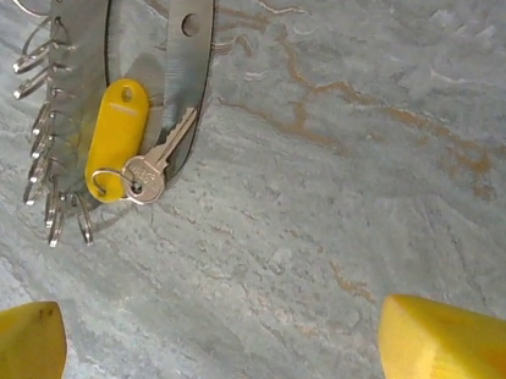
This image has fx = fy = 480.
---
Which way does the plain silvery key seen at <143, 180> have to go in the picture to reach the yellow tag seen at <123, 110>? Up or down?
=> up
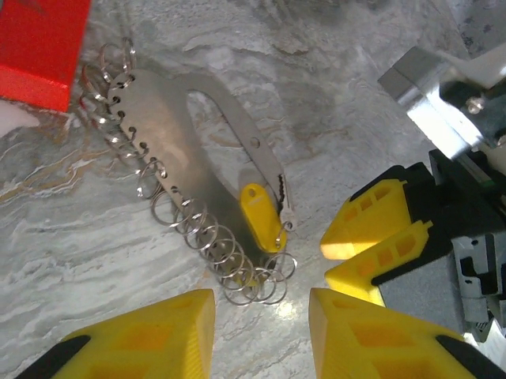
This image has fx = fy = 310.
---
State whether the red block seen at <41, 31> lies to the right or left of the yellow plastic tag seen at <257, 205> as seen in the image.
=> left
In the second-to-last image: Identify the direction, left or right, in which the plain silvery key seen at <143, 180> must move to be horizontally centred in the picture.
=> right
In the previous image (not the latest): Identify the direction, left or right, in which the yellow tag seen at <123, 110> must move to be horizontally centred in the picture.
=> right
